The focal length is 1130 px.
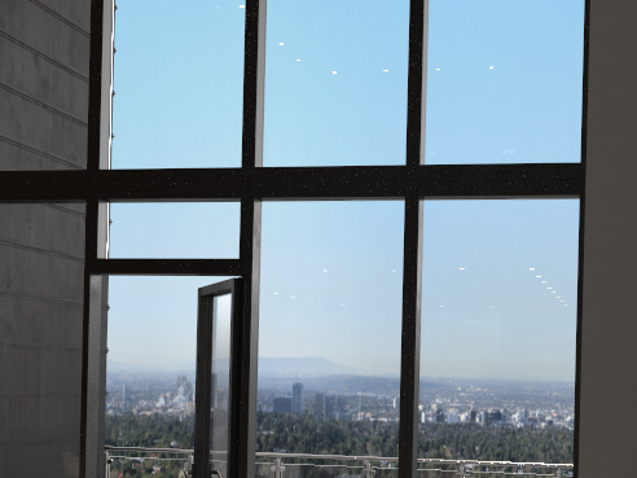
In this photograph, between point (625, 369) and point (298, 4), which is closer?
point (625, 369)

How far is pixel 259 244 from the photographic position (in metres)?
5.95

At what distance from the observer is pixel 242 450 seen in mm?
5724

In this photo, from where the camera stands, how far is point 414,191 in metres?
5.64

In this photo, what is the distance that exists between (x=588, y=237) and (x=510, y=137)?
2.36 feet

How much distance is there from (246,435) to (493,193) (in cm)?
174

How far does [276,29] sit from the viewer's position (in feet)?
19.9

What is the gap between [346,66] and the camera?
19.5 feet

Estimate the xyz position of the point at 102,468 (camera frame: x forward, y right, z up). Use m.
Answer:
(11.09, -2.11, -2.24)

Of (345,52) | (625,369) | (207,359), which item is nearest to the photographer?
(625,369)

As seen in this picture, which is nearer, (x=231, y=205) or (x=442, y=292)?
(x=442, y=292)

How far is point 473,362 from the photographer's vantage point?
5.56 meters

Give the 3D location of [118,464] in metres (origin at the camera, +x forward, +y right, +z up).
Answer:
(10.98, -1.94, -2.18)

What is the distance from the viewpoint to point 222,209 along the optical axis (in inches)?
238

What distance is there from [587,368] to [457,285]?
821 mm

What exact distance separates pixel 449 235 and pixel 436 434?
999 millimetres

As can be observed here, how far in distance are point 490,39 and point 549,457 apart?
6.86 feet

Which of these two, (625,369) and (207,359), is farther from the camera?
(207,359)

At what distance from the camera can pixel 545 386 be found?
5444 millimetres

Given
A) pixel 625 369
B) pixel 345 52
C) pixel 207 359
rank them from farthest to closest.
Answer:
pixel 207 359 → pixel 345 52 → pixel 625 369

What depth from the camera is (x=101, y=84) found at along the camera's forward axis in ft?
20.3

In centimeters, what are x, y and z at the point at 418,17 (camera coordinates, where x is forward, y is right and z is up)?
(575, 50, 108)

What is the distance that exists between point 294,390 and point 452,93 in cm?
169
